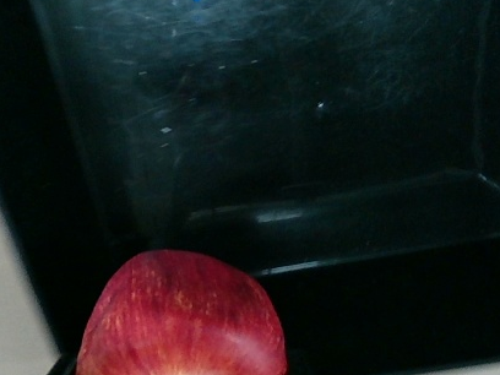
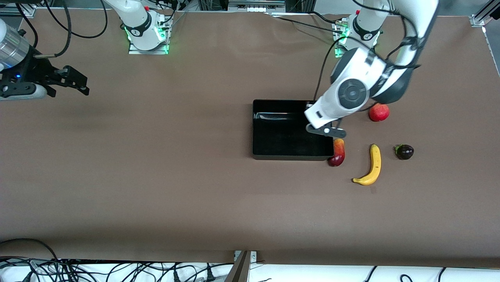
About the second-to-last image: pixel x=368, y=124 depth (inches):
11.7
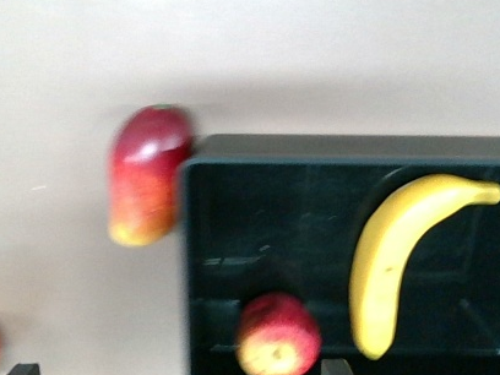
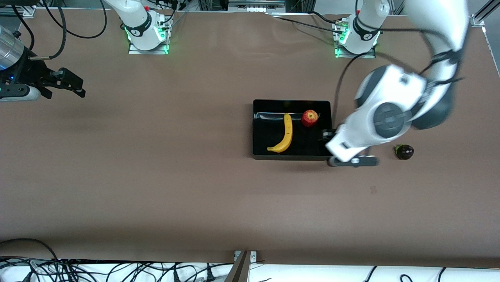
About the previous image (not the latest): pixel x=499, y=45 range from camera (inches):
15.2
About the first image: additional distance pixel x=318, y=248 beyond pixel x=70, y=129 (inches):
2.0
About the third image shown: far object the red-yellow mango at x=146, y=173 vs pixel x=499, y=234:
pixel x=499, y=234
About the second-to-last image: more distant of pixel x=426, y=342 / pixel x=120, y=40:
pixel x=426, y=342
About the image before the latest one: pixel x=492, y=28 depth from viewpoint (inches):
15.0
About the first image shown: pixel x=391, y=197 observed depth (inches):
12.6
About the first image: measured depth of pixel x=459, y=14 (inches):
10.9
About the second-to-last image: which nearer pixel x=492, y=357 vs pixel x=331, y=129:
pixel x=331, y=129
